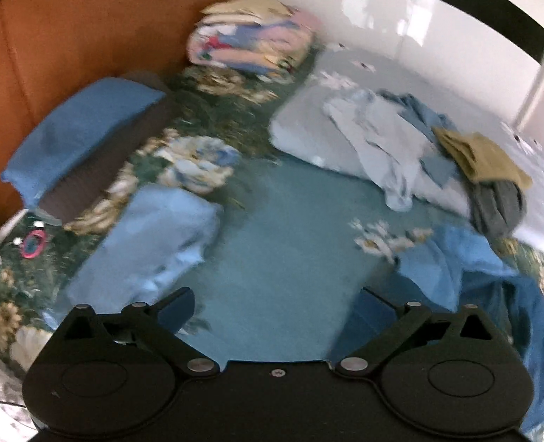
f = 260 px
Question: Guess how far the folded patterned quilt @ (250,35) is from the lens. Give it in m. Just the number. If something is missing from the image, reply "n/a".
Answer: 0.786

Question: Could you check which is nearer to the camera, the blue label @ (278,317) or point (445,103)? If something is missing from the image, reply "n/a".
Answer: n/a

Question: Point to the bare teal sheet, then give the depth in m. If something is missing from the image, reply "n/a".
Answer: (275,244), 0.461 m

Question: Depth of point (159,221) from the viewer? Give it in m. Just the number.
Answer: 0.433

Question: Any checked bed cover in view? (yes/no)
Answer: No

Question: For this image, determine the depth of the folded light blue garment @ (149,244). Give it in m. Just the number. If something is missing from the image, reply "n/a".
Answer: 0.403

